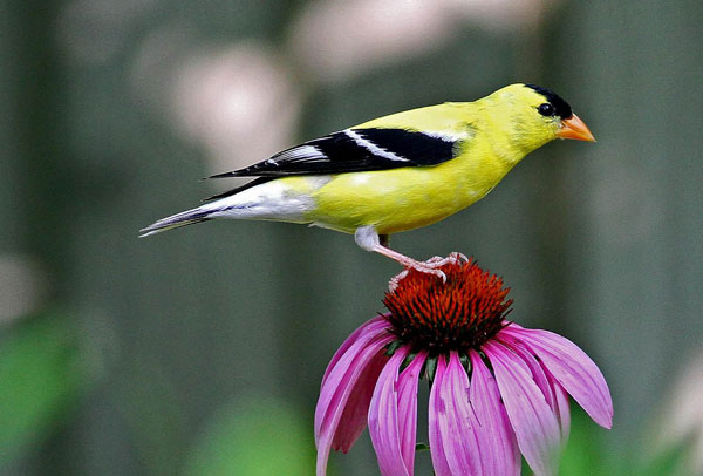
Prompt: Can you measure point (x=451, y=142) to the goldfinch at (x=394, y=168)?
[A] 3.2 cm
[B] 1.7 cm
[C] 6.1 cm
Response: [B] 1.7 cm

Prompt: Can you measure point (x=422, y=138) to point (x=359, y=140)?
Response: 1.7 cm

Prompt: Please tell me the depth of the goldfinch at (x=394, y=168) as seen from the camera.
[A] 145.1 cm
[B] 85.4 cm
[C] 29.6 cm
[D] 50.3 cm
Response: [C] 29.6 cm

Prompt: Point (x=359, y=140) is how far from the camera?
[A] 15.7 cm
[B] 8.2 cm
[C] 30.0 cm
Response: [C] 30.0 cm

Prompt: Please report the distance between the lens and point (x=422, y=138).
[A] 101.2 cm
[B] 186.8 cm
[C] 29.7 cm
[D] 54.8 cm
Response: [C] 29.7 cm

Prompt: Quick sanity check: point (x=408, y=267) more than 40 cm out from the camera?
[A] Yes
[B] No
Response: [B] No

